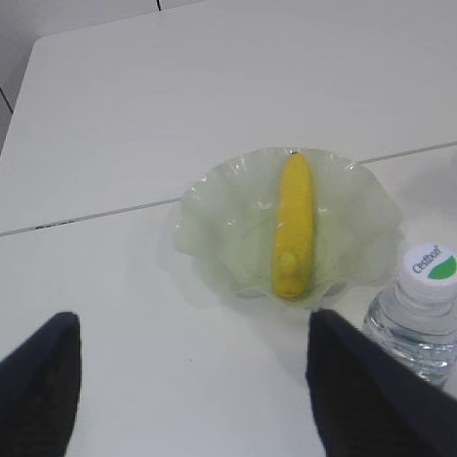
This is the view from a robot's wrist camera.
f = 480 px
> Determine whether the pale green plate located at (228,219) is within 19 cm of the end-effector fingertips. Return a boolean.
false
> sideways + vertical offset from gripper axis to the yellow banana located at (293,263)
right: 8.5 cm; down: 9.8 cm
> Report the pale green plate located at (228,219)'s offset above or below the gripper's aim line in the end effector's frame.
down: 12.0 cm
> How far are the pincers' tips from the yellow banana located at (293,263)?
28.5 cm
